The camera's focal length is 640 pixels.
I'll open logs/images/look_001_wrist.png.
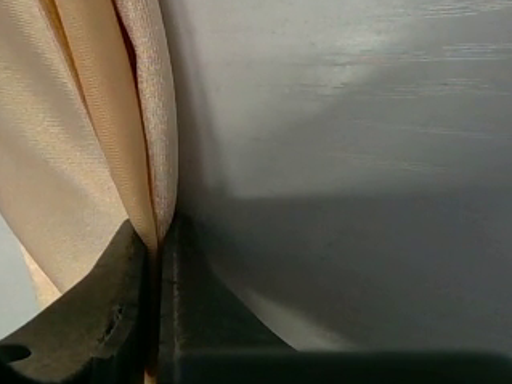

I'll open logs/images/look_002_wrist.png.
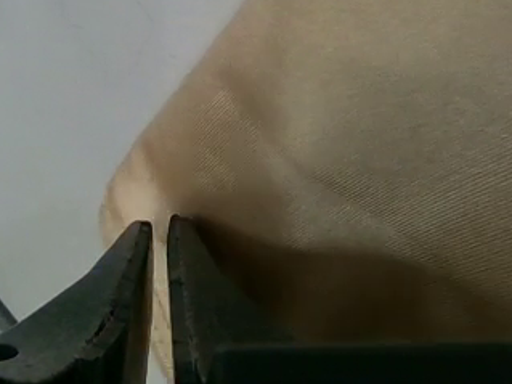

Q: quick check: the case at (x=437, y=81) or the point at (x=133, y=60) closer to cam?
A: case at (x=437, y=81)
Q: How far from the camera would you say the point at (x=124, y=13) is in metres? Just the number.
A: 0.190
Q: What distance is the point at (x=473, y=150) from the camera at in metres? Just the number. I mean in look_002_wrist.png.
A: 0.104
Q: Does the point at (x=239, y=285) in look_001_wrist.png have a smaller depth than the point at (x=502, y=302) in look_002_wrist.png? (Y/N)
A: N.
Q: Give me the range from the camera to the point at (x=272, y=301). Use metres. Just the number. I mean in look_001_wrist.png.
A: 0.145
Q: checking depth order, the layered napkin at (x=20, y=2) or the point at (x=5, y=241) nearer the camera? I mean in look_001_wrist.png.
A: layered napkin at (x=20, y=2)
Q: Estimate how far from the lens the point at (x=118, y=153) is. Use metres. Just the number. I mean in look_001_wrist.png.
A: 0.130
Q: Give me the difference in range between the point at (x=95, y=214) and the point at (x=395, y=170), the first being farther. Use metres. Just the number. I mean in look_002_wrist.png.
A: 0.137
